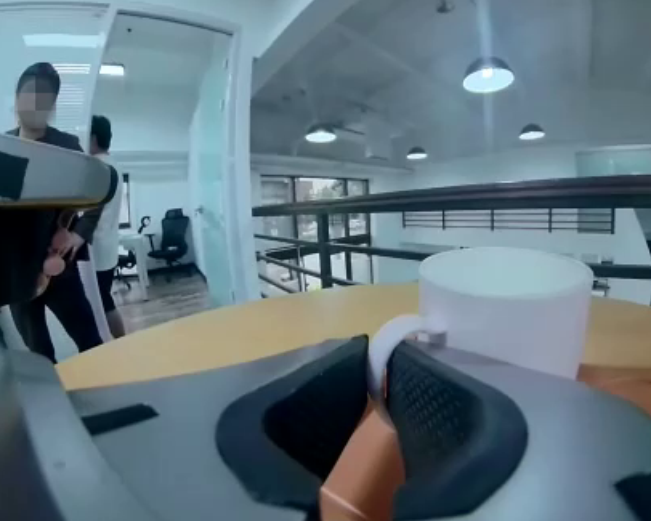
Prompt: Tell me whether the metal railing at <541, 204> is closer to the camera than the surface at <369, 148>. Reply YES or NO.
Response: YES

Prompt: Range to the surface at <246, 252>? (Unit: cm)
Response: Roughly 175.1cm

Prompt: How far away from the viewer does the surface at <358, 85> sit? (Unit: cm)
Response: Roughly 378.0cm

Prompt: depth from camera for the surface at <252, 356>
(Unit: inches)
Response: Roughly 13.3in

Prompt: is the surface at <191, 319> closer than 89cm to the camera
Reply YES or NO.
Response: YES

